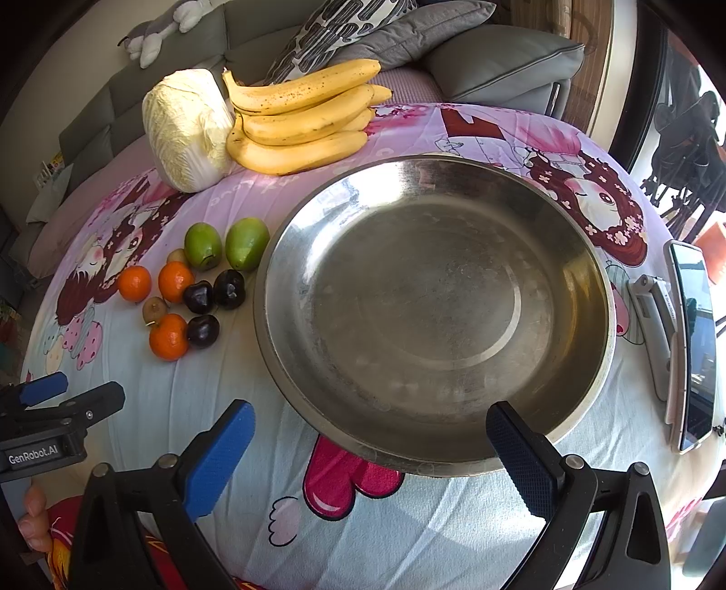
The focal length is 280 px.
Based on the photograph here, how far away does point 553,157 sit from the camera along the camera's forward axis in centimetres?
24.5

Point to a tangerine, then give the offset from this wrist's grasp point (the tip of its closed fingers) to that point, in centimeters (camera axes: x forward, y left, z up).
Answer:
[168, 336], offset (3.7, 14.8, 2.4)

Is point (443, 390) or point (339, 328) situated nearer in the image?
point (443, 390)

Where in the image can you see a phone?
(693,346)

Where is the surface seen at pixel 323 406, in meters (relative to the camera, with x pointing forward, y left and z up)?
(0.132, 0.022, -0.043)

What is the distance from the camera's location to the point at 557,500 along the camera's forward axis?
51mm

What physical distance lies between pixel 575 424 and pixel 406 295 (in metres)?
0.131

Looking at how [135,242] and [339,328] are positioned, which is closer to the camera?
[339,328]

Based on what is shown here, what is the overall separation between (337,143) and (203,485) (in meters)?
0.320

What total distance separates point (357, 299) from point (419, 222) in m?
0.086

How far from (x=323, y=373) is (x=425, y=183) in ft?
0.576

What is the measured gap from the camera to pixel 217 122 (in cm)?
21.2

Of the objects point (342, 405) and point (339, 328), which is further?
point (339, 328)

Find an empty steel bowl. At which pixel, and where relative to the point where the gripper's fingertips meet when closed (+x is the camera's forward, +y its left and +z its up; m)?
(562, 254), offset (0.037, -0.144, 0.085)

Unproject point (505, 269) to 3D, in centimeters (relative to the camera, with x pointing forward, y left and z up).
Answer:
(18.3, -10.0, 3.7)

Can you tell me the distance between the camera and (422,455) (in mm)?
115

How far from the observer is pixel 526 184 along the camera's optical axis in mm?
180

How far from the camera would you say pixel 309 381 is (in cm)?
14.4

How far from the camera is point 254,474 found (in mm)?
134

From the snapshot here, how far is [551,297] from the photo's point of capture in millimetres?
166
